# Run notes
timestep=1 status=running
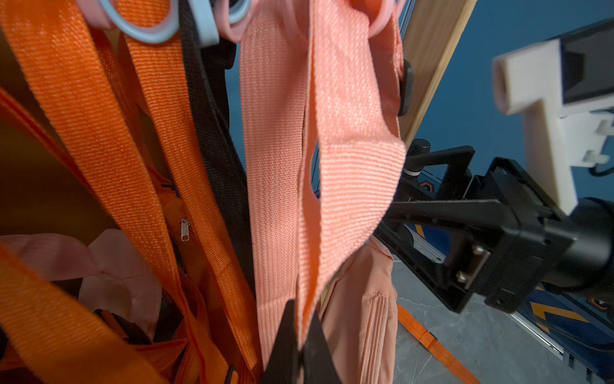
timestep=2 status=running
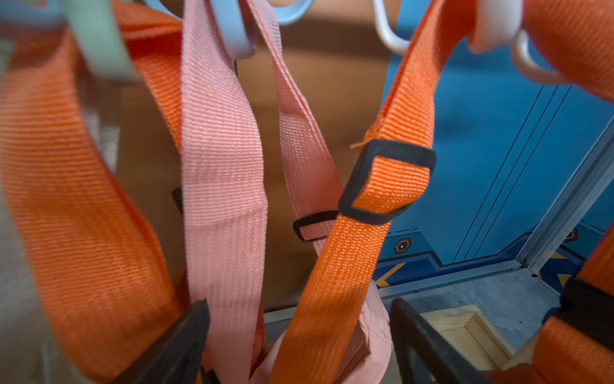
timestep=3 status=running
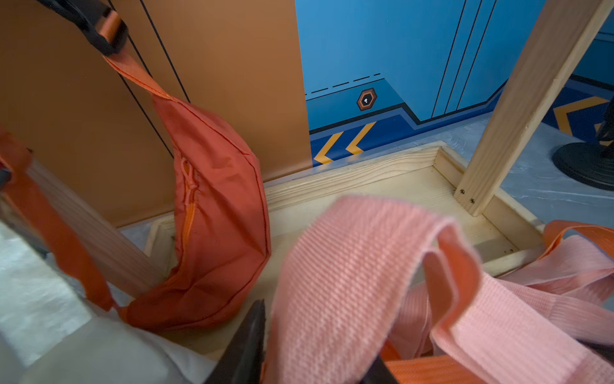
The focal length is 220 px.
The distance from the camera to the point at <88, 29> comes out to 14.4 centimeters.
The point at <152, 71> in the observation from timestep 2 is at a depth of 6.8 centimeters.
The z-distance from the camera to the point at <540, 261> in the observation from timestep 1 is 11.5 centimeters.
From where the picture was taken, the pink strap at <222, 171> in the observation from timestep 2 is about 8.8 centimeters away.
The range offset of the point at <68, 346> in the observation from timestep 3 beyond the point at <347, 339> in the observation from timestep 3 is 6.1 centimeters.
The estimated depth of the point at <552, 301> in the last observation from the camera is 21.6 centimeters.
